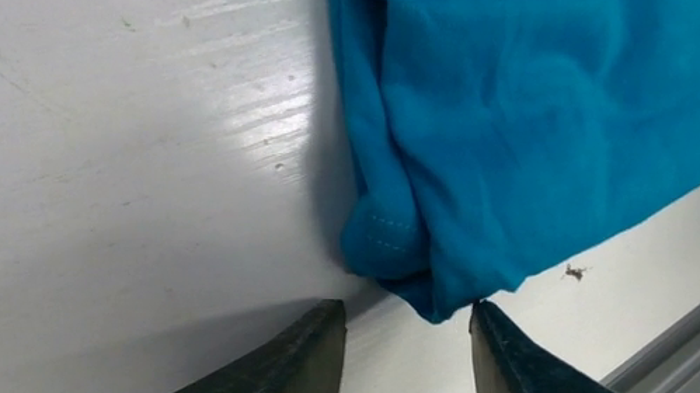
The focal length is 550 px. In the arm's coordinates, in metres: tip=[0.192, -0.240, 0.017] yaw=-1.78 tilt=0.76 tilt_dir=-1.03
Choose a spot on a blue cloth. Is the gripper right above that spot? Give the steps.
Blue cloth: pixel (553, 68)
Where the gripper would land: (406, 310)
Error right in the picture ≈ 0.038 m
Error up in the picture ≈ 0.061 m
Picture right, in the arm's axes = (cos(yaw), sin(yaw)) = (cos(-1.78), sin(-1.78)) = (-0.208, -0.978)
Picture up, in the arm's axes = (-sin(yaw), cos(yaw)) = (0.978, -0.208)
Move = error right × picture right + error up × picture up = 0.038 × (-0.208, -0.978) + 0.061 × (0.978, -0.208) = (0.052, -0.050) m
Goal = tip + move = (0.192, -0.240) + (0.052, -0.050) = (0.244, -0.290) m
Distance to move = √(0.052² + (-0.050)²) = 0.072 m
Lined up (within 0.02 m)? 0.072 ≥ 0.02, so no
